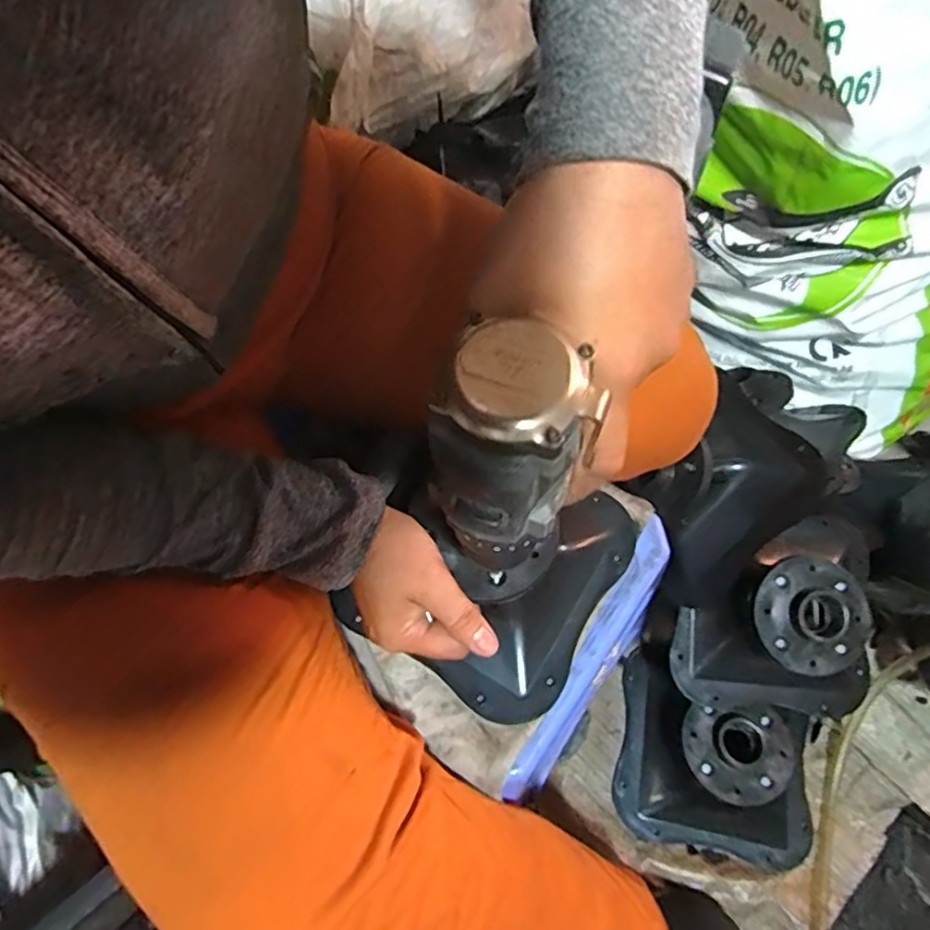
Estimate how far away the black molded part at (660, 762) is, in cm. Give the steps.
Opposite edges: (661, 650), (661, 844)
Actual size ≈ 18.3 cm
Size in the image = 844 − 650 = 194 px
Focal length ≈ 630 px
Distance = focal length × actual size / size in the image = 630 × 18.3 / 194 = 59.4 cm
